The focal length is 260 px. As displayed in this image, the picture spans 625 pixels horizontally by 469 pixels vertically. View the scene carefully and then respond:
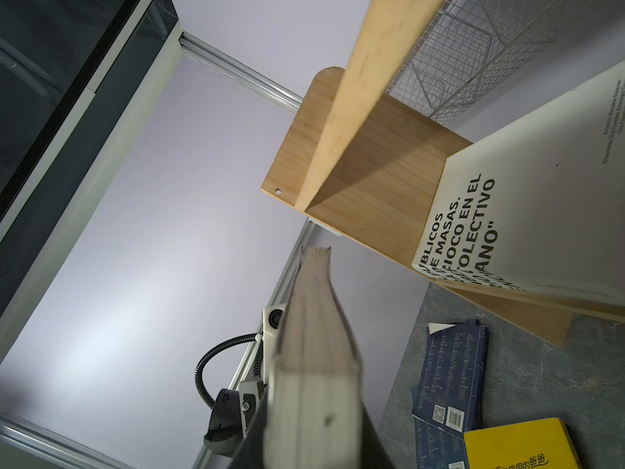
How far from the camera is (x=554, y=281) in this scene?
185 mm

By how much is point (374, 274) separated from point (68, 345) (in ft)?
2.710

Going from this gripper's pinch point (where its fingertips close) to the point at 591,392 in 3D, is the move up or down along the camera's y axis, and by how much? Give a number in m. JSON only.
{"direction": "down", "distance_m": 0.139}

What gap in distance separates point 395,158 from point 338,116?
11.34 inches

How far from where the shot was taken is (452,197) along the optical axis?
333 millimetres

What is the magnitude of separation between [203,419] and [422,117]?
2.686 ft

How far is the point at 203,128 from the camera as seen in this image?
0.771 metres

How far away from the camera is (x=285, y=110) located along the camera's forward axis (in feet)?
2.668

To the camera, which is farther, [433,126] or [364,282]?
[364,282]

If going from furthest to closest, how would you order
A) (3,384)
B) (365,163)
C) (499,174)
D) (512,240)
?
(3,384) > (365,163) > (499,174) > (512,240)

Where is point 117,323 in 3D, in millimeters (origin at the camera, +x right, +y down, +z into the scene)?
(-511, 217, 690)

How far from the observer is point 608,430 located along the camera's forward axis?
315 millimetres

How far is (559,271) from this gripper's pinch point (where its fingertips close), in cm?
18.4

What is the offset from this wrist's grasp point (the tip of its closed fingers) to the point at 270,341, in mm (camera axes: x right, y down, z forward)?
(-48, 71, 223)

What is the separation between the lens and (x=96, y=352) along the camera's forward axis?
67.7cm

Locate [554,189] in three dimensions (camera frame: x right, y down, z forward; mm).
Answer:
(183, -32, 200)

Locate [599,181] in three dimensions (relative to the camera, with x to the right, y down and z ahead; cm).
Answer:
(18.5, -3.2, 17.1)

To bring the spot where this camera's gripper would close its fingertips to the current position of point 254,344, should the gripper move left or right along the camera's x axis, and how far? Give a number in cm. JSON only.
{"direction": "left", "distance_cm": 15.4}

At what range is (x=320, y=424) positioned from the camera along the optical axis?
0.185 feet

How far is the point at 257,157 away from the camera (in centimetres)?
78.5

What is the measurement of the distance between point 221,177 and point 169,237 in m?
0.216

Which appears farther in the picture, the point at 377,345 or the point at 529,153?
the point at 377,345

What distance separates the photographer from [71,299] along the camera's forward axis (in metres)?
0.681

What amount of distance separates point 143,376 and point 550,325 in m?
0.865

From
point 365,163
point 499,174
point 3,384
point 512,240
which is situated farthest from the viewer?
point 3,384

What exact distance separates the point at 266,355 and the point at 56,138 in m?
2.154

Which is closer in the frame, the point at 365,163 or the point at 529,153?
the point at 529,153
